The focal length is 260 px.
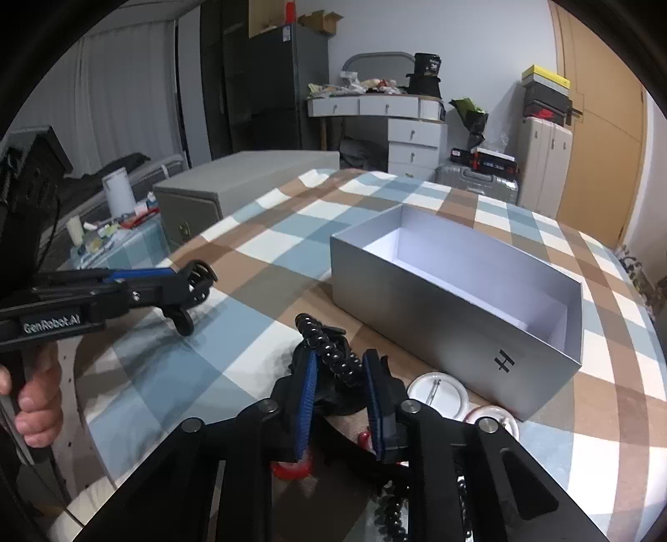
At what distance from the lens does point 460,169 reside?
3.748ft

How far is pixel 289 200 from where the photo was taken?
0.427 metres

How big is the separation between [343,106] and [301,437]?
186.7 centimetres

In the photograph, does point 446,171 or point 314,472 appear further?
point 446,171

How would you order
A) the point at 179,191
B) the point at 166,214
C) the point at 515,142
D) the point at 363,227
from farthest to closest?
the point at 515,142 > the point at 166,214 > the point at 179,191 > the point at 363,227

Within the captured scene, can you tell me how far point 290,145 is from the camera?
1.772 m

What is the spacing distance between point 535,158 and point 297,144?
165.6cm

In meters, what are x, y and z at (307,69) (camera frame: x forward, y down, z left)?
(1.430, -1.694, 0.253)

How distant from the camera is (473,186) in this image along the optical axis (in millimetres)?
1148

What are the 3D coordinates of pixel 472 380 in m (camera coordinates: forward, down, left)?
(0.144, 0.059, -0.086)

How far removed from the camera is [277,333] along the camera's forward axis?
197 mm

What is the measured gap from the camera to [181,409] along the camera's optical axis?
13.9 cm

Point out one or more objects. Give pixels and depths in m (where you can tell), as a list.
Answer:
- grey box (459, 309): 0.130 m
- black spiral hair tie (329, 346)

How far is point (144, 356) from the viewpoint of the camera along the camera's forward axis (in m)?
0.171

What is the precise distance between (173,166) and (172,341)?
1.672m

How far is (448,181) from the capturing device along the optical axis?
1.211 m

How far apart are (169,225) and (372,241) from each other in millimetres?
631

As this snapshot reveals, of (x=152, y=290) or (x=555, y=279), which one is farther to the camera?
(x=555, y=279)
